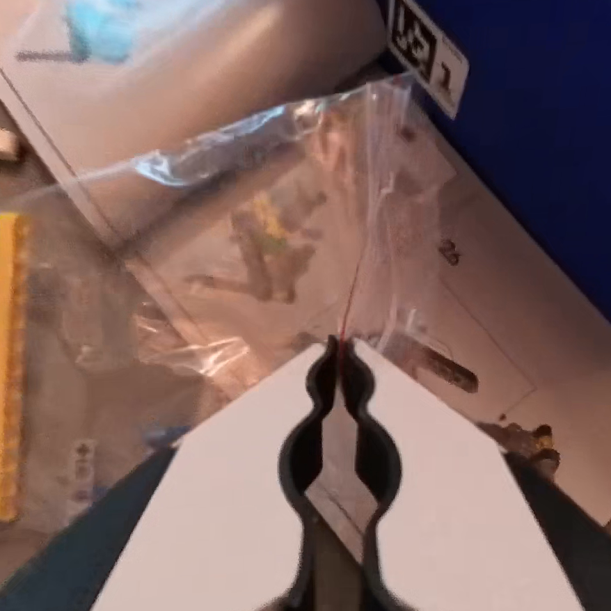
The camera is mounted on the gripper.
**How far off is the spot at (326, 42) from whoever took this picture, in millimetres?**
Its depth is about 213 millimetres.

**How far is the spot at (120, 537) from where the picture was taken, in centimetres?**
Roughly 7.6 centimetres.

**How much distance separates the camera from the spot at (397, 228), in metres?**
Approximately 0.214 metres.

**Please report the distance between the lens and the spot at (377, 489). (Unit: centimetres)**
It's 10.5 centimetres away.

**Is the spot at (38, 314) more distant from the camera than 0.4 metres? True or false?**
false

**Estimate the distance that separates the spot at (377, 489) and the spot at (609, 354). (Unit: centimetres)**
Best guess: 13.6 centimetres.

